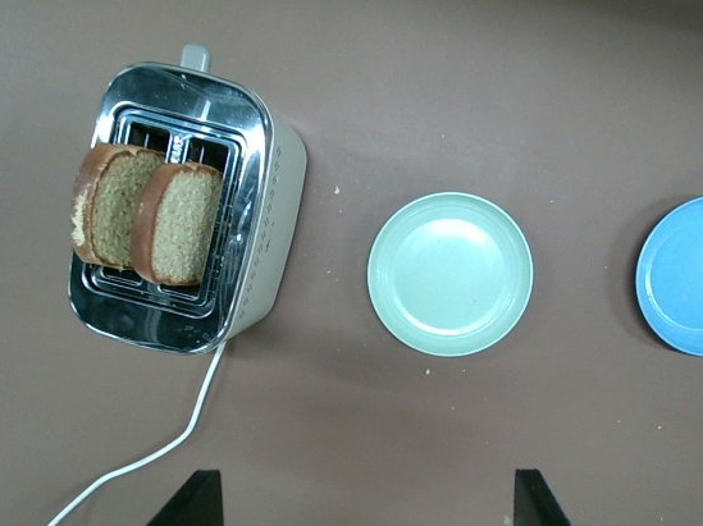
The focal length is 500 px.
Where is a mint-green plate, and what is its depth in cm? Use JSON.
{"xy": [450, 261], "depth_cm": 61.2}
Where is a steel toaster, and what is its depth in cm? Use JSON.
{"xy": [185, 113], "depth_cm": 42.0}
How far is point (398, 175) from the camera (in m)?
0.607
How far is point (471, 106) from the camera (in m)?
0.597
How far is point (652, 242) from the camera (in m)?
0.599
